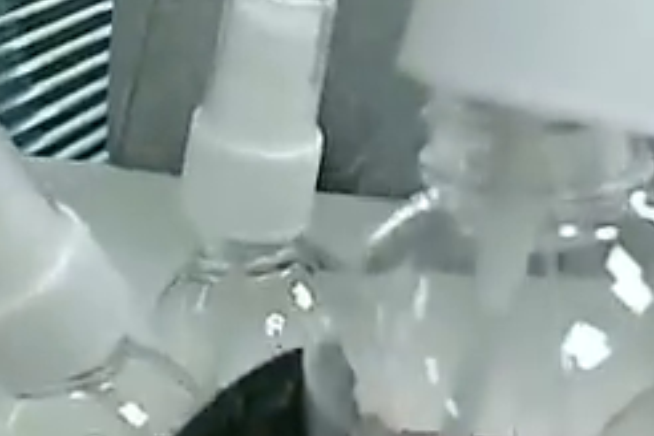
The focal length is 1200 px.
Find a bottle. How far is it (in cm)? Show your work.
Pixel: (240, 307)
Endpoints: (181, 175), (314, 181)
Apparent size = √((314 − 181)² + (181 − 175)²) = 133 px
Actual size ≈ 2.3 cm
Depth = focal length × actual size / apparent size = 1200 × 2.3 / 133 = 20.8 cm
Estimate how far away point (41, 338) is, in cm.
16.7
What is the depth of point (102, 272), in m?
0.175
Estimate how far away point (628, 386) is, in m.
0.108
